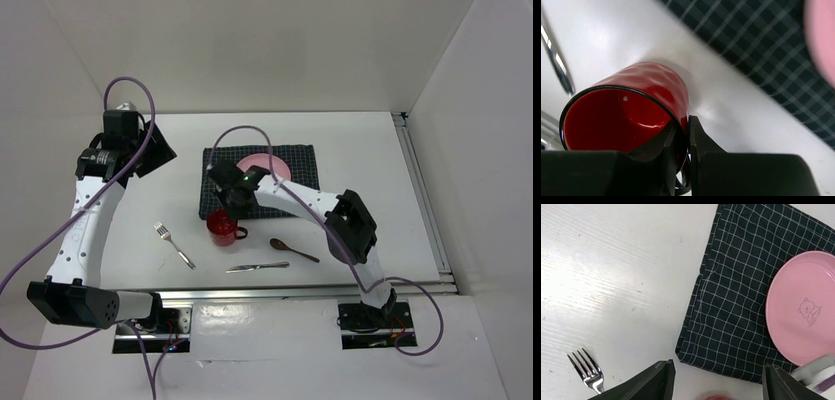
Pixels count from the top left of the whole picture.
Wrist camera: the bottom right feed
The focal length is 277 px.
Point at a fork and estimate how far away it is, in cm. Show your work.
Pixel: (587, 369)
Edge pixels: (579, 376), (598, 365)
Apparent span = √((598 - 579)² + (376 - 365)²) = 22 px
Real span ≈ 2.8 cm
Distance = focal length · real span / apparent span = 277 · 2.8 / 22 = 35.3 cm
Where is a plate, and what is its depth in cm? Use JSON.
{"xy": [813, 307], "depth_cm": 49.5}
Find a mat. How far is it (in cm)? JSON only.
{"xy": [734, 293], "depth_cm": 42.6}
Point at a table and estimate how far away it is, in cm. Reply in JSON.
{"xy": [587, 251], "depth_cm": 35.6}
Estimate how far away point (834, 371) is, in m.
0.243
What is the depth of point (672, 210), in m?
0.391
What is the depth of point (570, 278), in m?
0.352
